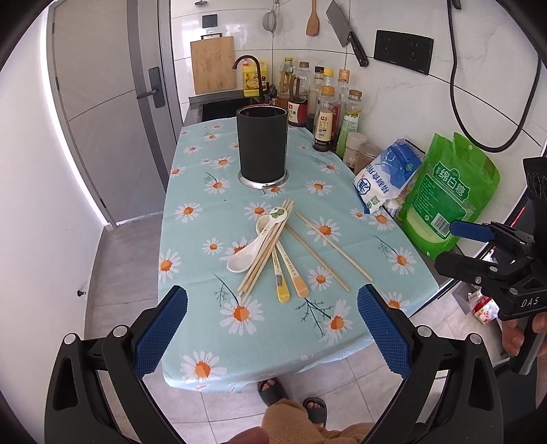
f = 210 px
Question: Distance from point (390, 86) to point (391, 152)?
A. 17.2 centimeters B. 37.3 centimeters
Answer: A

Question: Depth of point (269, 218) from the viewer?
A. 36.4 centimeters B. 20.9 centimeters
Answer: A

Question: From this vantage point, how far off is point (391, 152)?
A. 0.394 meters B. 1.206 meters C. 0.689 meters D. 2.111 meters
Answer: A

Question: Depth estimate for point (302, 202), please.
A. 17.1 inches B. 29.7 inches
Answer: A

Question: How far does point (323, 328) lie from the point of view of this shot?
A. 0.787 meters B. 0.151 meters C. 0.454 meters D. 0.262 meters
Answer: D

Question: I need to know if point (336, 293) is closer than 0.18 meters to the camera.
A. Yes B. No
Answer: B

